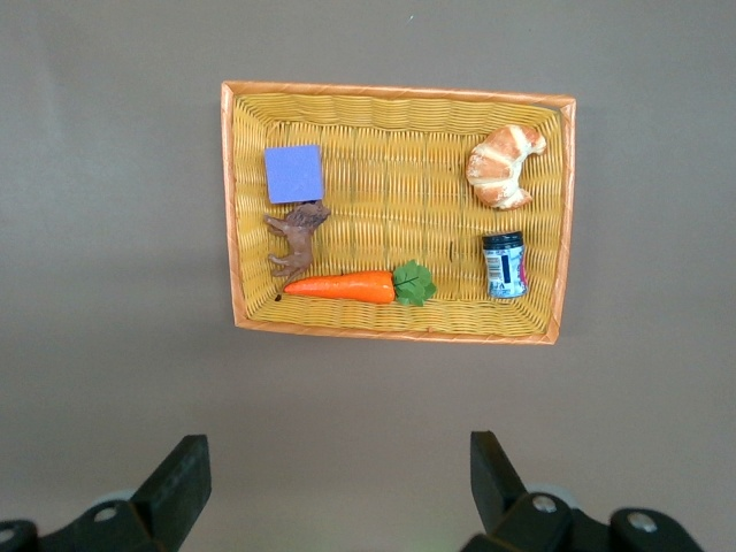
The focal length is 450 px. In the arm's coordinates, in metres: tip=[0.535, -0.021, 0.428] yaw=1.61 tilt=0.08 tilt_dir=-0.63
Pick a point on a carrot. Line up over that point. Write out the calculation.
Carrot: pixel (369, 286)
Spot straight below the gripper: (374, 266)
Offset right in the image ≈ -0.006 m
Offset up in the image ≈ -0.020 m
Image right, in the arm's axes = (cos(yaw), sin(yaw)) = (cos(1.61), sin(1.61)) = (-0.039, 0.999)
Image up, in the arm's axes = (-sin(yaw), cos(yaw)) = (-0.999, -0.039)
Move = offset right × image right + offset up × image up = -0.006 × (-0.039, 0.999) + (-0.020) × (-0.999, -0.039) = (0.020, -0.005) m
Goal = tip + move = (0.535, -0.021) + (0.020, -0.005) = (0.555, -0.026) m
Length of the move = √(0.020² + (-0.005)²) = 0.021 m
Lined up before the move (within 0.02 m)? 0.021 ≥ 0.02, so no
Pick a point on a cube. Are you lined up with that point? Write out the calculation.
Cube: pixel (294, 166)
Spot straight below the gripper: (374, 266)
Offset right in the image ≈ -0.085 m
Offset up in the image ≈ 0.125 m
Image right, in the arm's axes = (cos(yaw), sin(yaw)) = (cos(1.61), sin(1.61)) = (-0.039, 0.999)
Image up, in the arm's axes = (-sin(yaw), cos(yaw)) = (-0.999, -0.039)
Move = offset right × image right + offset up × image up = -0.085 × (-0.039, 0.999) + 0.125 × (-0.999, -0.039) = (-0.122, -0.090) m
Goal = tip + move = (0.535, -0.021) + (-0.122, -0.090) = (0.413, -0.111) m
Length of the move = √((-0.122)² + (-0.090)²) = 0.152 m
Lined up (within 0.02 m)? 0.152 ≥ 0.02, so no
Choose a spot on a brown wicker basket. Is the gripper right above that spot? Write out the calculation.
Brown wicker basket: pixel (395, 144)
Spot straight below the gripper: (374, 266)
Offset right in the image ≈ 0.027 m
Offset up in the image ≈ 0.154 m
Image right, in the arm's axes = (cos(yaw), sin(yaw)) = (cos(1.61), sin(1.61)) = (-0.039, 0.999)
Image up, in the arm's axes = (-sin(yaw), cos(yaw)) = (-0.999, -0.039)
Move = offset right × image right + offset up × image up = 0.027 × (-0.039, 0.999) + 0.154 × (-0.999, -0.039) = (-0.155, 0.021) m
Goal = tip + move = (0.535, -0.021) + (-0.155, 0.021) = (0.380, 0.000) m
Length of the move = √((-0.155)² + 0.021²) = 0.156 m
Lined up (within 0.02 m)? 0.156 ≥ 0.02, so no
